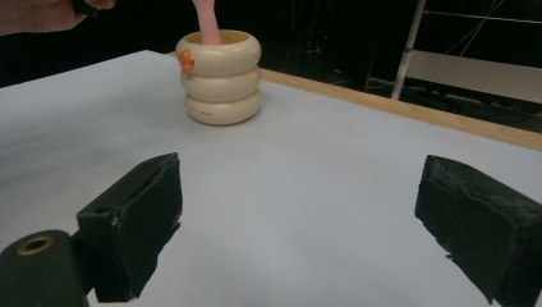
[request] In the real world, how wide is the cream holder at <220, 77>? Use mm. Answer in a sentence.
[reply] The cream holder at <220, 77> is approximately 96 millimetres in width.
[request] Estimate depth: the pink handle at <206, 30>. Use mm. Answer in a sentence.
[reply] The pink handle at <206, 30> is at a depth of 315 millimetres.
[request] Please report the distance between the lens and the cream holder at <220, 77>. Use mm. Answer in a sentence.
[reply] Along the camera's viewing axis, the cream holder at <220, 77> is 319 millimetres out.
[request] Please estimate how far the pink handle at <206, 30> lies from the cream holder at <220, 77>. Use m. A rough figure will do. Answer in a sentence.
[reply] The direct distance between the pink handle at <206, 30> and the cream holder at <220, 77> works out to 0.06 metres.
